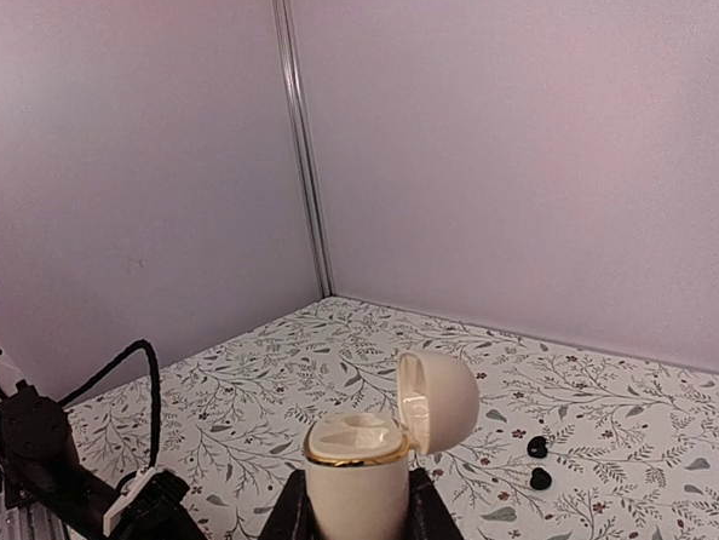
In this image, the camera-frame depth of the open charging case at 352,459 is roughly 70 mm.
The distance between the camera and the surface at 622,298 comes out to 540 mm.
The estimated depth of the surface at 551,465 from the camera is 369 mm.
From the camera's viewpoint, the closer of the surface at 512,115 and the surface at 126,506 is the surface at 126,506.
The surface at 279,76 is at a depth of 918 mm.
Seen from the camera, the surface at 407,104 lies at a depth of 735 mm.
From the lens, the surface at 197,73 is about 776 mm away.
